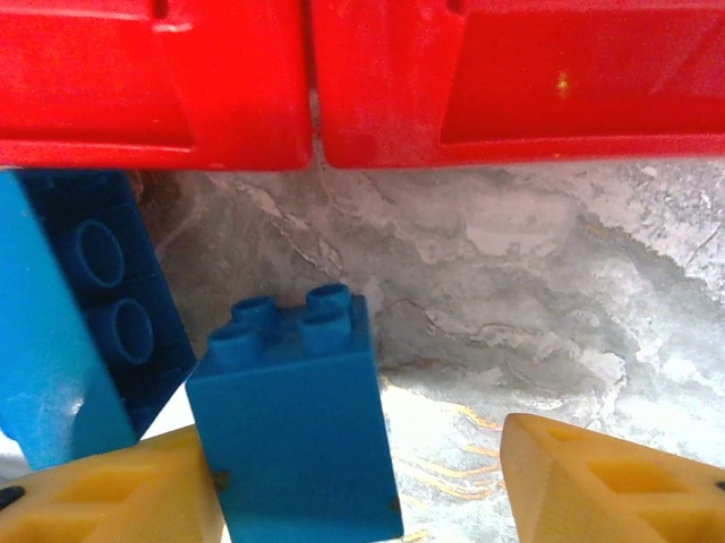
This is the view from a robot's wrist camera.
The range from the camera to the red tray @ (160, 79) is 2.1 inches.
Measured from the camera, the closer of pixel (466, 260) and the upright blue brick @ (296, 442) is the upright blue brick @ (296, 442).
In this photo, of pixel (629, 514) and pixel (419, 308), the one closer to the camera is pixel (629, 514).
The image puts pixel (410, 524) at a depth of 4.7 inches.
From the lens, pixel (45, 471) is about 2.7 inches away.
